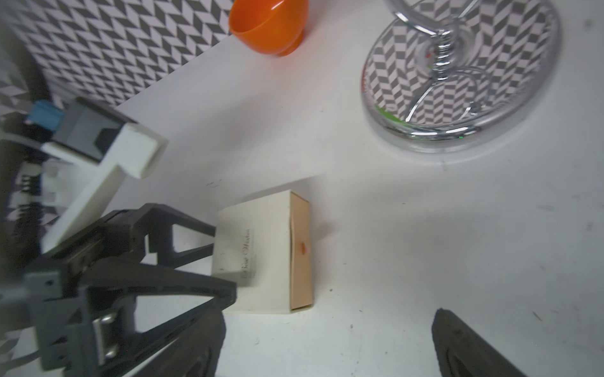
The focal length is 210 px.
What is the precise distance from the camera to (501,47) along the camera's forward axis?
0.531ft

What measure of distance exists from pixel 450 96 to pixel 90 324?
0.896 ft

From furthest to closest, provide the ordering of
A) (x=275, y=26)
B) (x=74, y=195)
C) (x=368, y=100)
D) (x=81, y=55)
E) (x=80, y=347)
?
(x=81, y=55) > (x=275, y=26) > (x=368, y=100) > (x=74, y=195) > (x=80, y=347)

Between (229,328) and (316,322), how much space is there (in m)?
0.09

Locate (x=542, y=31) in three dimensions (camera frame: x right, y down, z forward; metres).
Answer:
(0.172, -0.105, 0.151)

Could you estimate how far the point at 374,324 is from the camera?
15.2 cm

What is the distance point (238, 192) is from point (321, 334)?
0.16m

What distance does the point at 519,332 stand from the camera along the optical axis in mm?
117

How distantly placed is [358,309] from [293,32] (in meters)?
0.31

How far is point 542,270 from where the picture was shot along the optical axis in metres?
0.12

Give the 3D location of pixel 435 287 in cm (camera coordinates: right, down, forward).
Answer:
(9.1, 6.3, 14.2)

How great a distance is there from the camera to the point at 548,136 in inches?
5.51

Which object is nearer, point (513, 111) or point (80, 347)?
point (80, 347)

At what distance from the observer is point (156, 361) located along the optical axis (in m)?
0.07

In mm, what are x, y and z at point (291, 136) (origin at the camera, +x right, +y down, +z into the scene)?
(-12, -55, 245)

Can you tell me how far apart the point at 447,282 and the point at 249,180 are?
206 mm

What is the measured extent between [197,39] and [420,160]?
496 millimetres

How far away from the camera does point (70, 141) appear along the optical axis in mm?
135

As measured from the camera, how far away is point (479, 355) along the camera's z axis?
66 mm

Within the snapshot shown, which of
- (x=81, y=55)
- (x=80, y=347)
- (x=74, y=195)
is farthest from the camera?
(x=81, y=55)

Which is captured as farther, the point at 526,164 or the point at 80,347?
the point at 526,164

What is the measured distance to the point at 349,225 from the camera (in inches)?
7.17
